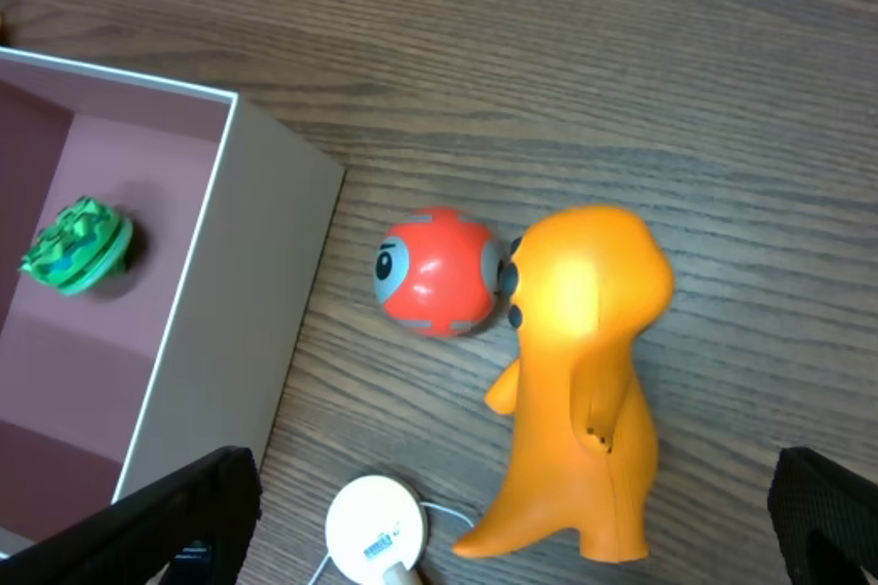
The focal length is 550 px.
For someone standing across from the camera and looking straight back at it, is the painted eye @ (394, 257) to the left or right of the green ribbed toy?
Left.
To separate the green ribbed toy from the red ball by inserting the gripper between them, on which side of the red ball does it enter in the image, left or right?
Left.
